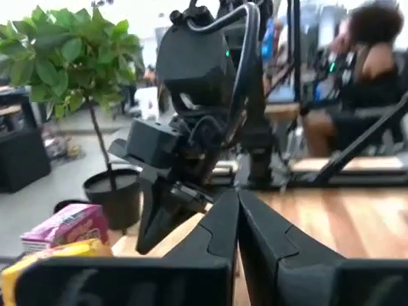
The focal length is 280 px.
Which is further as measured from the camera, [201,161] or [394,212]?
[394,212]

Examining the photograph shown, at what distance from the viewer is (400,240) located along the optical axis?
1.461 ft

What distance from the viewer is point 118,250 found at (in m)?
0.443

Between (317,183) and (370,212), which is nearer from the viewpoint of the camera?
(370,212)

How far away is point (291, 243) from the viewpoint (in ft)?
0.208

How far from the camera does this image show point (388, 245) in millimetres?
438

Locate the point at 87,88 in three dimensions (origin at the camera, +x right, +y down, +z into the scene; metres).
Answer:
(-0.193, -0.106, 0.462)

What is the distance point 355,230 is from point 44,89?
0.573 meters

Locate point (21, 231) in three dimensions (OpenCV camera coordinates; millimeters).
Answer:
(-1505, 650, 2306)

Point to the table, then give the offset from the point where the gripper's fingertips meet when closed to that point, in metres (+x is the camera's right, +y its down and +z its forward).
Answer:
(348, 217), offset (0.270, 0.106, 0.417)

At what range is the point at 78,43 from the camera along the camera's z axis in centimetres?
40.7

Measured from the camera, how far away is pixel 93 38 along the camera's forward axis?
1.360 ft

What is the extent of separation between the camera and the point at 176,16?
238mm

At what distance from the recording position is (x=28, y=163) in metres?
3.241

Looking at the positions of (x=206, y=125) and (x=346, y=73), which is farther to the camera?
(x=346, y=73)

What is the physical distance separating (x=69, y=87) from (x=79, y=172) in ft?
11.058

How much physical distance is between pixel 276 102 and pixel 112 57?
4.893ft

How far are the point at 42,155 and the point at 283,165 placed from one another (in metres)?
3.483
